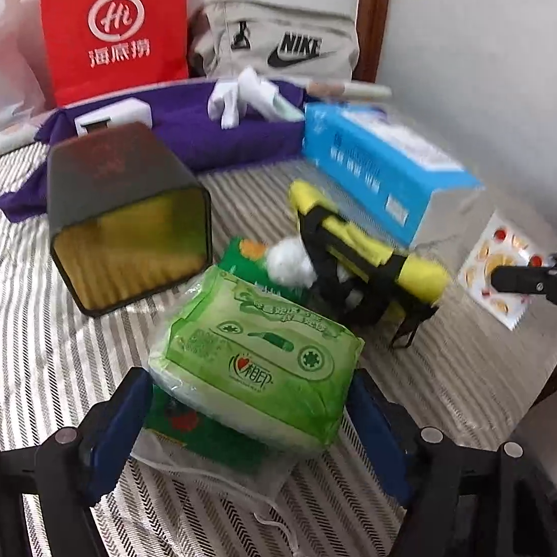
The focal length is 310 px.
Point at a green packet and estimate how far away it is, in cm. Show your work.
Location: (246, 356)
Opposite edges: (170, 323), (344, 403)
Apparent size = √((344 − 170)² + (403 − 323)²) = 192 px
Real size ≈ 6.9 cm
Depth = focal length × real size ÷ apparent size = 310 × 6.9 ÷ 192 = 11.1 cm
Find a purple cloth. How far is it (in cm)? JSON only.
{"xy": [203, 134], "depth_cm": 23.7}
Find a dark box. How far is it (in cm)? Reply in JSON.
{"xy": [127, 212], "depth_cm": 12.7}
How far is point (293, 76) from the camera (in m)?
0.45
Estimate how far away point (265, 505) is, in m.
0.11
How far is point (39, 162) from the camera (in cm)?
28.7
